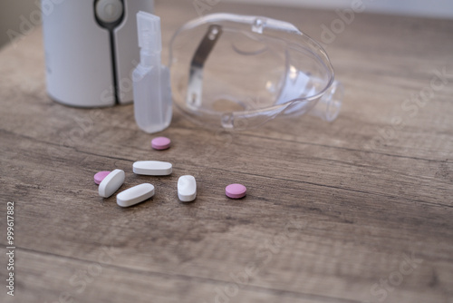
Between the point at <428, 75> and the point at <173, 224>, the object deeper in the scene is the point at <428, 75>.
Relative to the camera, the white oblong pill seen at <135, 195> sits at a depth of 36 centimeters.
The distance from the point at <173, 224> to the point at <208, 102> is 12 centimeters.
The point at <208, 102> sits 45 centimeters from the camera.
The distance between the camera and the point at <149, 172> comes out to 38 centimeters.
